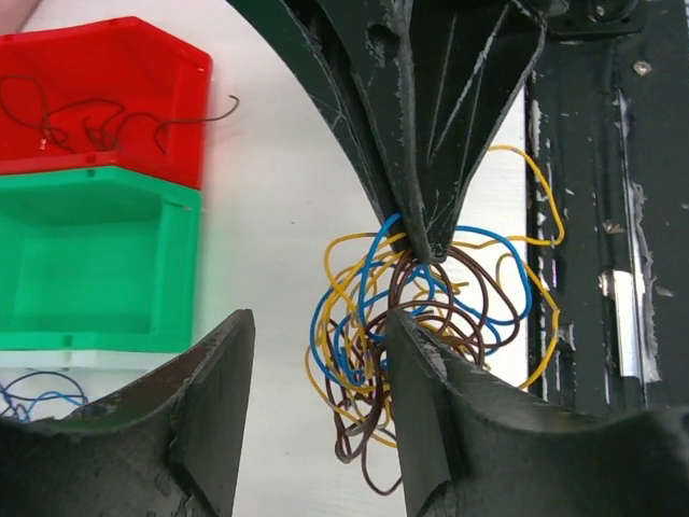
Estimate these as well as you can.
> Which is further off, point (482, 413) or point (670, 293)? Reply in plain English.
Point (670, 293) is the farther one.
> Which is further off, point (582, 432) or point (166, 117)? Reply in plain English.
Point (166, 117) is the farther one.
> distance from camera to point (32, 325), in cm? Reply in plain English.
Its depth is about 36.3cm.
